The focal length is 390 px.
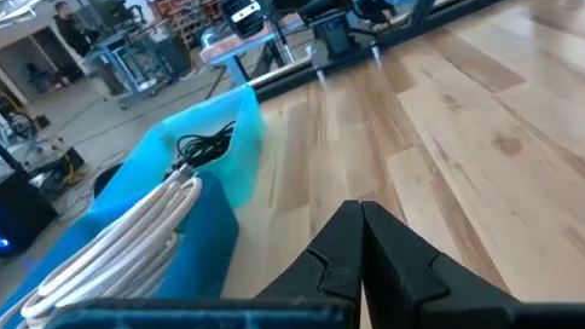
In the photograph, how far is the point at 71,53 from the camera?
484.2cm

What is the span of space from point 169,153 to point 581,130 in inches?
22.95

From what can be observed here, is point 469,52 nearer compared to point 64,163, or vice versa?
point 469,52

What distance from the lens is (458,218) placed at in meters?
0.297

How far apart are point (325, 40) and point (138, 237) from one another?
20.70 inches

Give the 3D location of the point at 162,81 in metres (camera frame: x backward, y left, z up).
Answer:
(-5.077, 1.625, 1.047)

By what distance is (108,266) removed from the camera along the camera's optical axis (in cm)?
27.9

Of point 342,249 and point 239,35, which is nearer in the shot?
point 342,249

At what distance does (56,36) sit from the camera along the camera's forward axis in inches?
188.43

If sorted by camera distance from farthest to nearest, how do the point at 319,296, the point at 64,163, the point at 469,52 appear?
the point at 64,163, the point at 469,52, the point at 319,296

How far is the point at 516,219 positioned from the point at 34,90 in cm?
550.3

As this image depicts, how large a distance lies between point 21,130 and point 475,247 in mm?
5117

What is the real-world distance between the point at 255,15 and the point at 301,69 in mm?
238

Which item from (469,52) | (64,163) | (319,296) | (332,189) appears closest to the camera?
(319,296)

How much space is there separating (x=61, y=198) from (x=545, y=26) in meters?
4.160

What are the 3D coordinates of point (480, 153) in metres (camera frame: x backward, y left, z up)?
(-0.346, -0.174, 0.011)

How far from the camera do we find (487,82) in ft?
1.451

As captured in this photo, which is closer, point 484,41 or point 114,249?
point 114,249

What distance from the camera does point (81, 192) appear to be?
12.219ft

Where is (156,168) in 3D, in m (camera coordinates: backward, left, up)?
(-0.623, 0.208, -0.006)

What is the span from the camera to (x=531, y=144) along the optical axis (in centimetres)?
32.4

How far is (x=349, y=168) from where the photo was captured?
42.8 cm

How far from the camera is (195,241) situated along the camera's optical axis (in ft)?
1.098
